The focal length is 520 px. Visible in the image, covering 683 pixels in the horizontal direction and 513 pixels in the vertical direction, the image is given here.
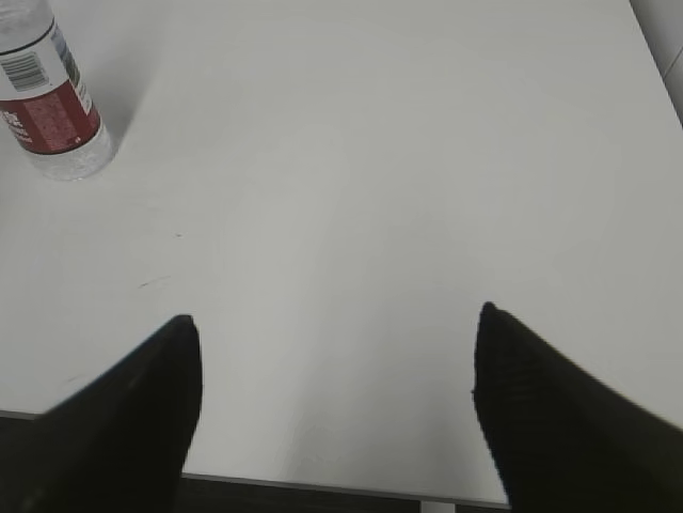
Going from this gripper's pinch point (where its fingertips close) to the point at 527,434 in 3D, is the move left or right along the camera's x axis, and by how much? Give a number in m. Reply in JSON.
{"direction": "right", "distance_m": 0.034}

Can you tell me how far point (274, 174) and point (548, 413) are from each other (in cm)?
37.4

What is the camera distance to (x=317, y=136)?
18.44 inches

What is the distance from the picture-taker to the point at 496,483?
307 mm

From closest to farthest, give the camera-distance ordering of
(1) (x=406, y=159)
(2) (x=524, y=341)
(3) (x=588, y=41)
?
(2) (x=524, y=341)
(1) (x=406, y=159)
(3) (x=588, y=41)

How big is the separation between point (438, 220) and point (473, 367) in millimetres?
121

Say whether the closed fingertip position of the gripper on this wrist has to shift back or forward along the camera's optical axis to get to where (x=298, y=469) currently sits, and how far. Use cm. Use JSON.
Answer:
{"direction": "forward", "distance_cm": 18.7}

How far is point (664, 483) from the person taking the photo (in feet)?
0.20

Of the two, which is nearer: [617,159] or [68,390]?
[68,390]

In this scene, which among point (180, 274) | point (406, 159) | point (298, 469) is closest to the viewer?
point (298, 469)

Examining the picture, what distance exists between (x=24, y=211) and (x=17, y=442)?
0.40 m

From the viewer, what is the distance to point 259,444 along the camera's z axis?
316 millimetres

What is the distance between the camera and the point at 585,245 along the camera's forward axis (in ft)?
1.33

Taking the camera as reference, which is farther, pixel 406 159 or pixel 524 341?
pixel 406 159

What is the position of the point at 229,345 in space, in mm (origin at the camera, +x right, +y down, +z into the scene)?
(-76, 73, 351)

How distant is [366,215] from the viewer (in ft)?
1.37

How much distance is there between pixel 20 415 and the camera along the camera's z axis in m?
0.32

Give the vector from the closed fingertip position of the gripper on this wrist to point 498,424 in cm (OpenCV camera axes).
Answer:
(3.3, 1.3, -1.4)

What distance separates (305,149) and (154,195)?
0.13 m

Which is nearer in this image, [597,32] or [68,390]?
[68,390]

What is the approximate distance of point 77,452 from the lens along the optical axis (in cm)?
6.8

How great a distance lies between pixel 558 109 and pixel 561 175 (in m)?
0.09

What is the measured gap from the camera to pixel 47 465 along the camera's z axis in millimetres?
65

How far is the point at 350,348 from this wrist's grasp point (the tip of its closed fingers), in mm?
236

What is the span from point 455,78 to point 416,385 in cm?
31.5

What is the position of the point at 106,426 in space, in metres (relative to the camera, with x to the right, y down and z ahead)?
(-0.034, 0.027, 0.075)

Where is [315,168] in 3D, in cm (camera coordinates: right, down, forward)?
(-2.4, -5.9, 44.5)
